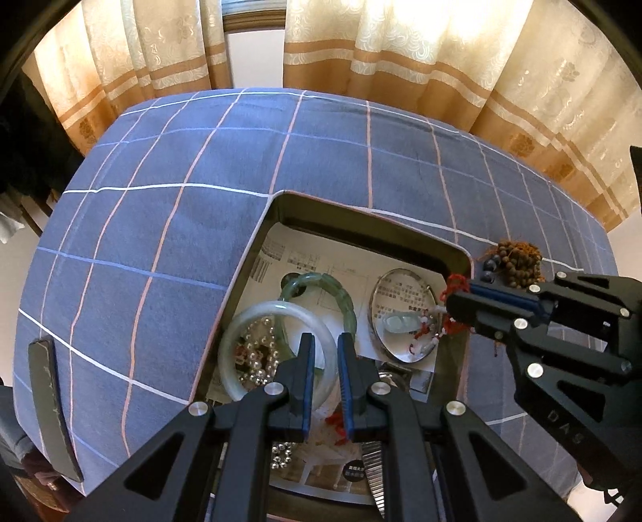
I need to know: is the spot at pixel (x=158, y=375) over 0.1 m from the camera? Yes
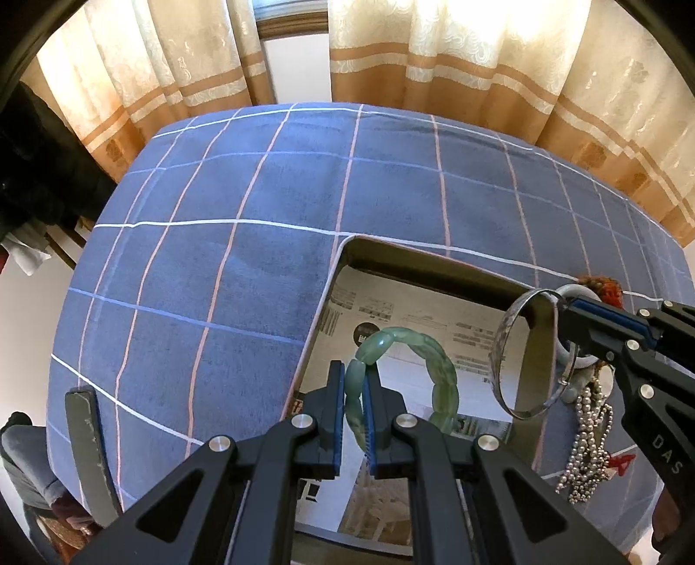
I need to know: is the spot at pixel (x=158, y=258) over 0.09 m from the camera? Yes
